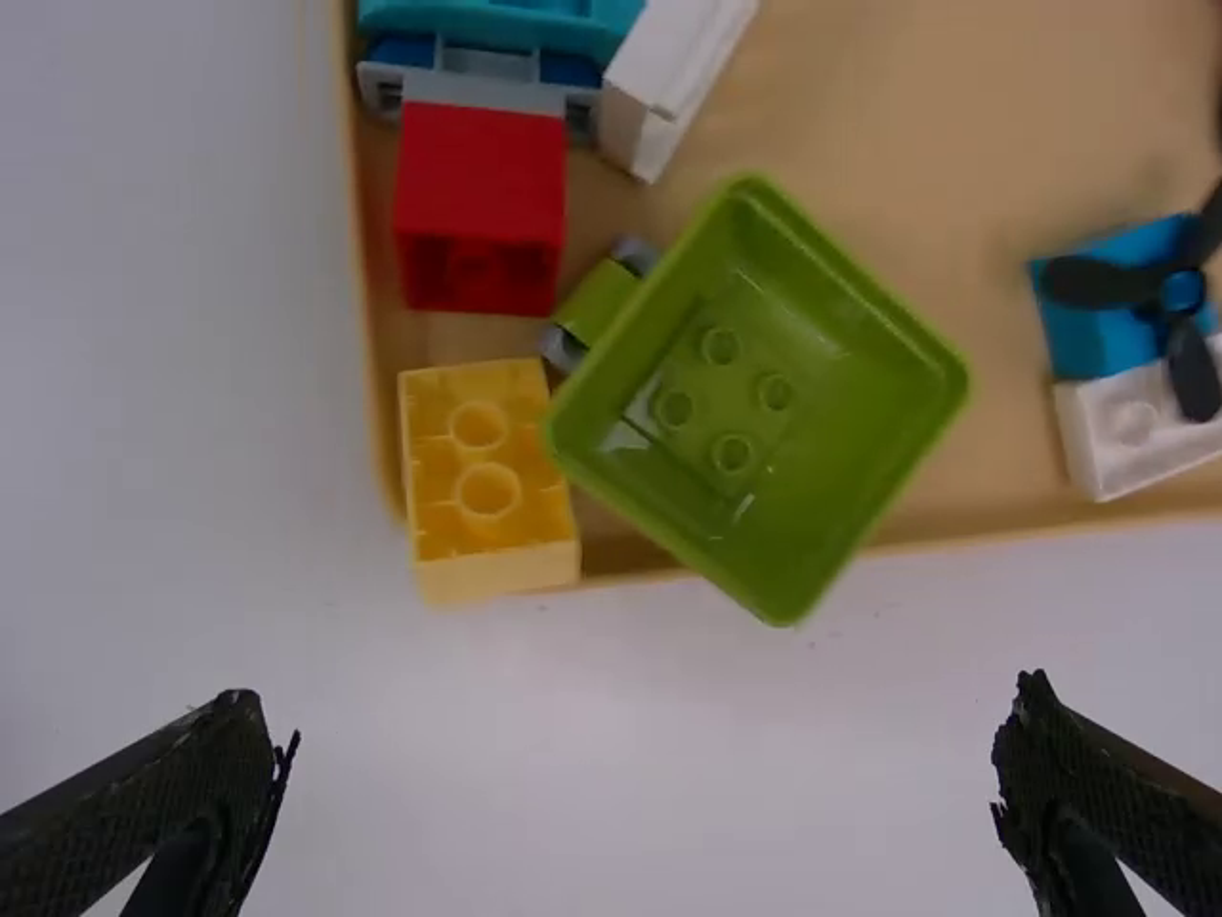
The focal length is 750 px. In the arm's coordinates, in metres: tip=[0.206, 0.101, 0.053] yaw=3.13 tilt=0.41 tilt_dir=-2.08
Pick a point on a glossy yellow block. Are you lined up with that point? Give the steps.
Glossy yellow block: at (491, 461)
Spot straight below the gripper: (569, 600)
Offset right in the picture ≈ -0.015 m
Offset up in the picture ≈ 0.030 m
Picture right, in the arm's axes = (cos(yaw), sin(yaw)) = (cos(3.13), sin(3.13)) = (-1.000, 0.012)
Picture up, in the arm's axes = (-sin(yaw), cos(yaw)) = (-0.012, -1.000)
Move = offset right × picture right + offset up × picture up = -0.015 × (-1.000, 0.012) + 0.030 × (-0.012, -1.000) = (0.015, -0.030) m
New position = tip + move = (0.206, 0.101) + (0.015, -0.030) = (0.221, 0.071) m
Distance to move = √(0.015² + (-0.030)²) = 0.034 m
Lined up (within 0.02 m)? 0.034 ≥ 0.02, so no
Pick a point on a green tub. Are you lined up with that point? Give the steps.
Green tub: at (755, 402)
Spot straight below the gripper: (569, 600)
Offset right in the picture ≈ 0.043 m
Offset up in the picture ≈ 0.041 m
Picture right, in the arm's axes = (cos(yaw), sin(yaw)) = (cos(3.13), sin(3.13)) = (-1.000, 0.012)
Picture up, in the arm's axes = (-sin(yaw), cos(yaw)) = (-0.012, -1.000)
Move = offset right × picture right + offset up × picture up = 0.043 × (-1.000, 0.012) + 0.041 × (-0.012, -1.000) = (-0.043, -0.040) m
New position = tip + move = (0.206, 0.101) + (-0.043, -0.040) = (0.163, 0.061) m
Distance to move = √((-0.043)² + (-0.040)²) = 0.059 m
Lined up (within 0.02 m)? 0.059 ≥ 0.02, so no
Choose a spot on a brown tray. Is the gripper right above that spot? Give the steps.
Brown tray: at (993, 115)
Spot straight below the gripper: (569, 600)
Offset right in the picture ≈ 0.114 m
Offset up in the picture ≈ 0.114 m
Picture right, in the arm's axes = (cos(yaw), sin(yaw)) = (cos(3.13), sin(3.13)) = (-1.000, 0.012)
Picture up, in the arm's axes = (-sin(yaw), cos(yaw)) = (-0.012, -1.000)
Move = offset right × picture right + offset up × picture up = 0.114 × (-1.000, 0.012) + 0.114 × (-0.012, -1.000) = (-0.115, -0.113) m
New position = tip + move = (0.206, 0.101) + (-0.115, -0.113) = (0.091, -0.012) m
Distance to move = √((-0.115)² + (-0.113)²) = 0.161 m
Lined up (within 0.02 m)? 0.161 ≥ 0.02, so no
